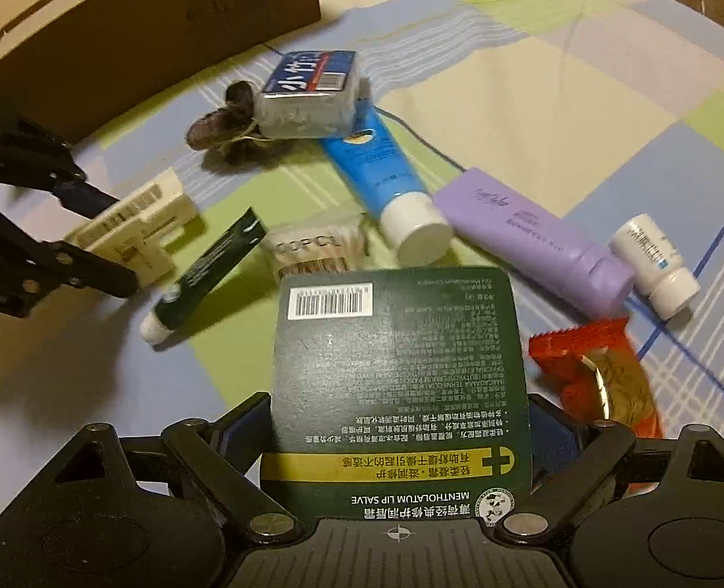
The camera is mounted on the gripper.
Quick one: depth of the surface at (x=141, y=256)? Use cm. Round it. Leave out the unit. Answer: 22
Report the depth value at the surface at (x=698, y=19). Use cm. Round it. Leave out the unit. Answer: 32
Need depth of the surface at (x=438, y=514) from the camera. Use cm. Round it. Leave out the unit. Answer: 11
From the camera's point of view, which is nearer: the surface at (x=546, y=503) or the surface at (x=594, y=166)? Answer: surface at (x=546, y=503)
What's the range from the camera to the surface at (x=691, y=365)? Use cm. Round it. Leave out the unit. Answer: 16
